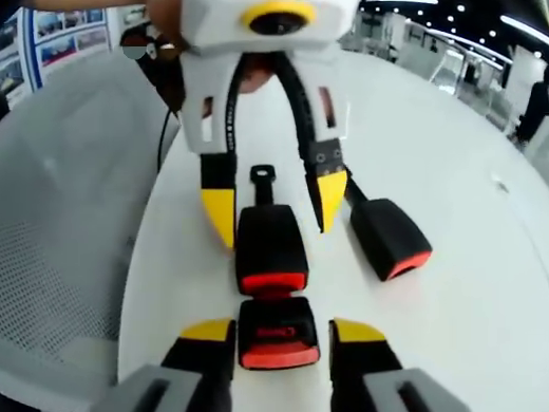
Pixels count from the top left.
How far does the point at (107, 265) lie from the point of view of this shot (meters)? 0.168 m
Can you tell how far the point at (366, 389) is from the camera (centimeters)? 4.7 cm
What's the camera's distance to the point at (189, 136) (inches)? 4.7 in
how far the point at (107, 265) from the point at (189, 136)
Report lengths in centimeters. 15.7 cm
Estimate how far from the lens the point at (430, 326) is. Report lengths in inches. 5.1 in
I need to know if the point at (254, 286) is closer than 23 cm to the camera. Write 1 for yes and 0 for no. 1
